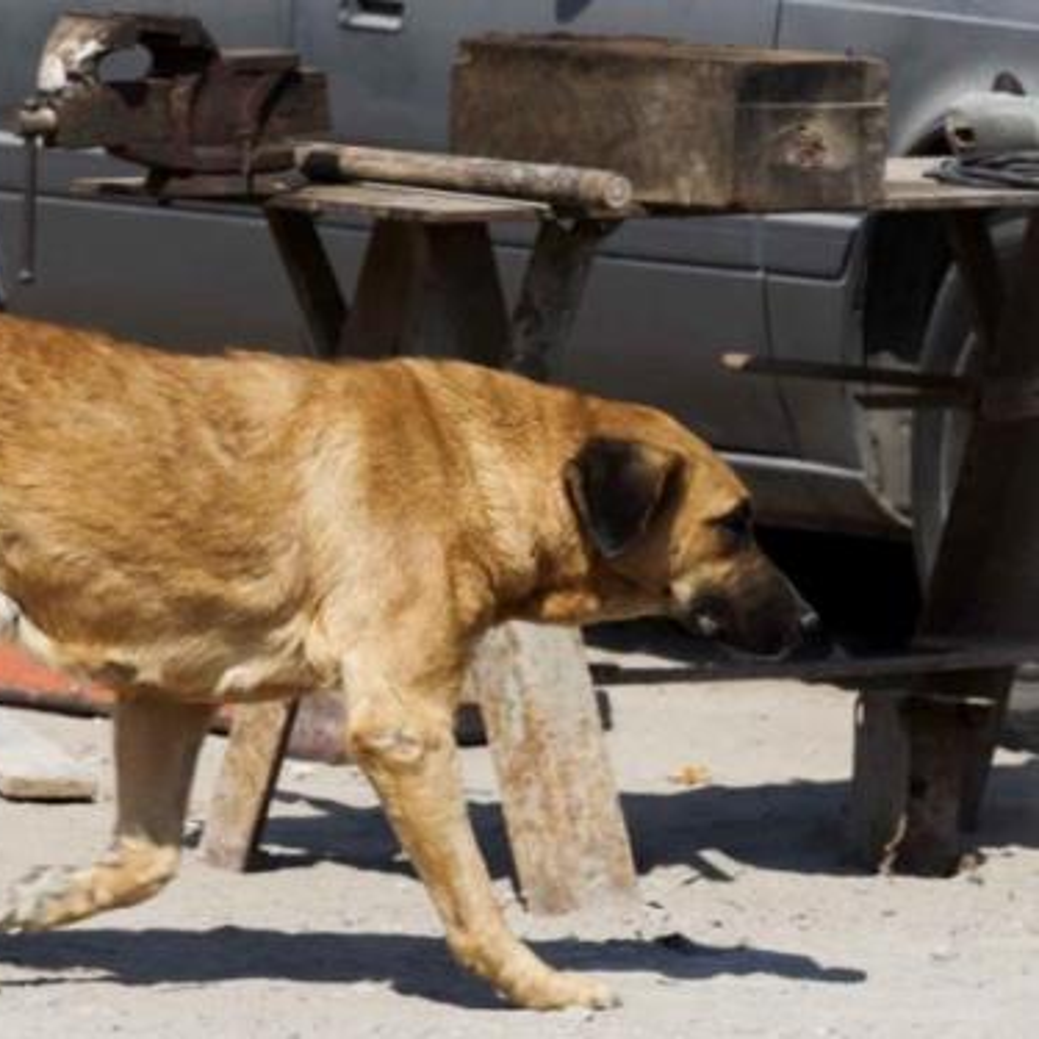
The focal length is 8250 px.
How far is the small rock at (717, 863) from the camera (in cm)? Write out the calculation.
Opposite edges: (694, 852), (740, 878)
Physical size ≈ 9.9 cm
Size in pixels = √((740 - 694)² + (878 - 852)²) = 53 px
Depth = focal length · physical size / size in pixels = 8250 · 9.9 / 53 = 1541.0 cm
